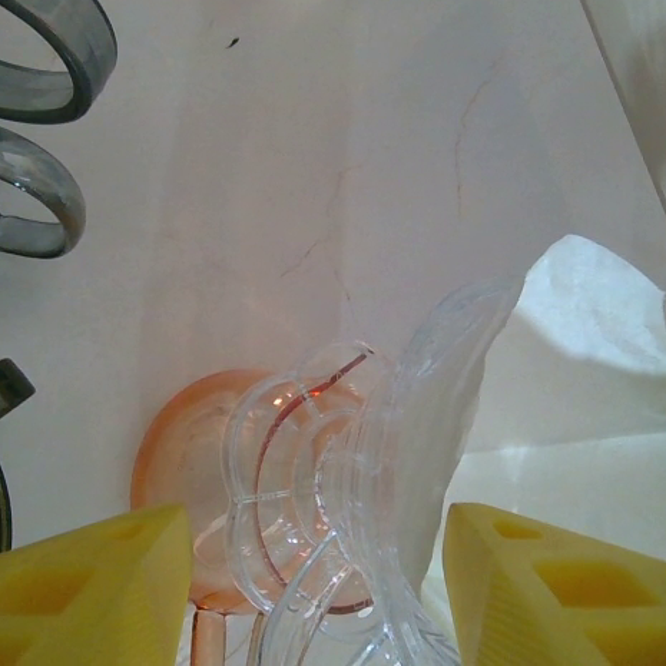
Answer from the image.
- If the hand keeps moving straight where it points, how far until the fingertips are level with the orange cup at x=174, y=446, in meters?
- 0.127 m
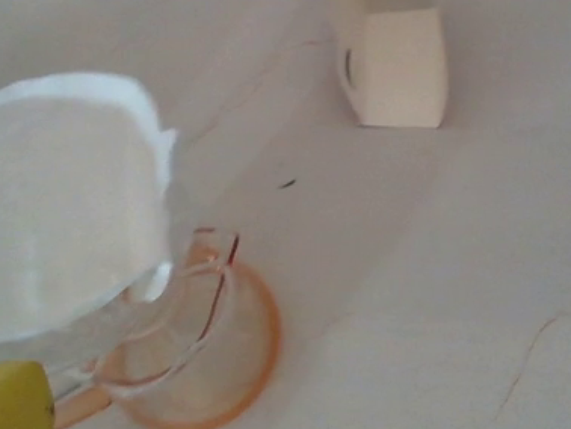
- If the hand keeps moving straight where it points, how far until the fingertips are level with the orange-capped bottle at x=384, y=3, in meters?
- 0.374 m
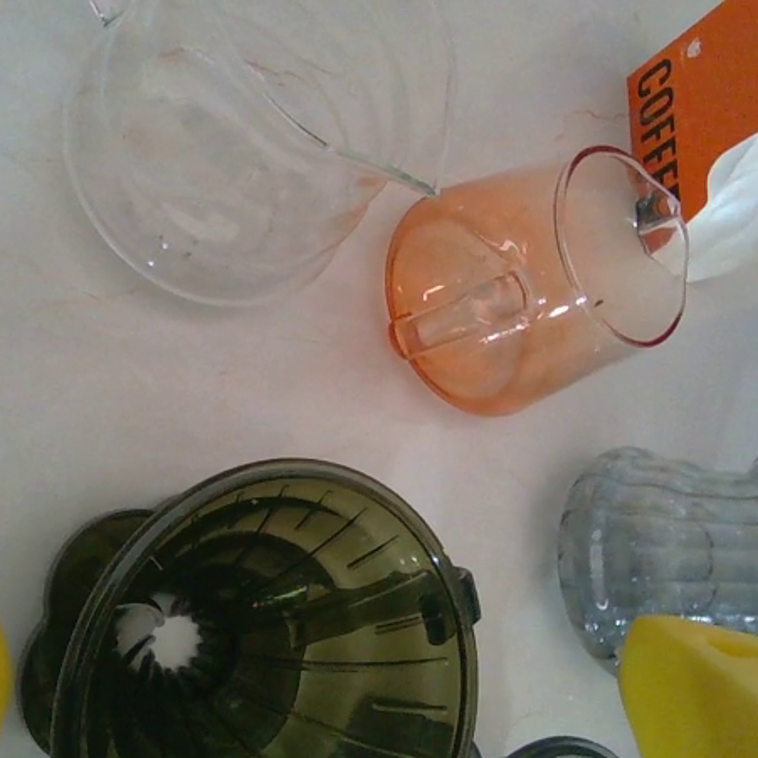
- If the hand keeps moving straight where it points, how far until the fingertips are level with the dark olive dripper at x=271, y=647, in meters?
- 0.083 m
